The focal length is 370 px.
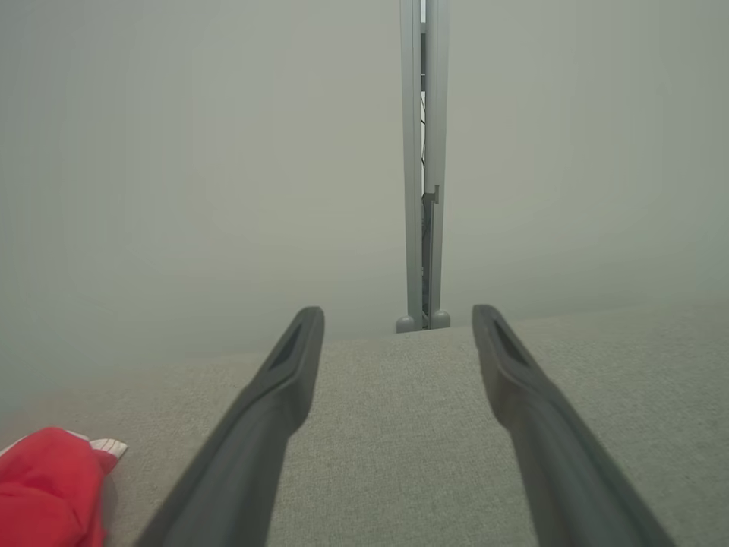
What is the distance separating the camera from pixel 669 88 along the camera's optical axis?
625 mm

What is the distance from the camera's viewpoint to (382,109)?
63.0cm

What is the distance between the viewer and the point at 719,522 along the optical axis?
0.202 meters

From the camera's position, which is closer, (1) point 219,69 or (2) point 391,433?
(2) point 391,433

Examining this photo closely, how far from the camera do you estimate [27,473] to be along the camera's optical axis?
0.910 ft

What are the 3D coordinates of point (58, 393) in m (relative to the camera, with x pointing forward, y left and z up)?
(0.448, 0.350, -0.139)

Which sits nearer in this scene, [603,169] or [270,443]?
[270,443]

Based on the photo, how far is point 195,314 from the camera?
751 millimetres

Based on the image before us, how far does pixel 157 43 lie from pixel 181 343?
51.9 centimetres

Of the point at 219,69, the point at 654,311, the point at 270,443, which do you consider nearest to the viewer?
the point at 270,443

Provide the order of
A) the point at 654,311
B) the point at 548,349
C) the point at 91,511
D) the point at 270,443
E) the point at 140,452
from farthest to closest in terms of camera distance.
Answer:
the point at 654,311 > the point at 548,349 > the point at 140,452 > the point at 91,511 > the point at 270,443

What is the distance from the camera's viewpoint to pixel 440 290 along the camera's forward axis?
776 mm

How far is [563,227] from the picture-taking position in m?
0.722

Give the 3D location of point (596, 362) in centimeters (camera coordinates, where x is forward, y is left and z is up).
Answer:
(36.9, -24.7, -9.5)

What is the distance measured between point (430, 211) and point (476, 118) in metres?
0.180

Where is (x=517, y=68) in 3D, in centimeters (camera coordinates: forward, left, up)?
(61.8, -25.9, 34.8)

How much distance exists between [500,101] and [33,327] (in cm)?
95.4

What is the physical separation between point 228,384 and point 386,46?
54.2cm

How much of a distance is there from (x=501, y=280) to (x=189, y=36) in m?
0.683

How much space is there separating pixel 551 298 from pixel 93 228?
2.920 ft

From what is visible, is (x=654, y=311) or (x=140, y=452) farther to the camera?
(x=654, y=311)

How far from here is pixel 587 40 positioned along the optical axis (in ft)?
1.967

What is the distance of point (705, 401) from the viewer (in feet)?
0.969
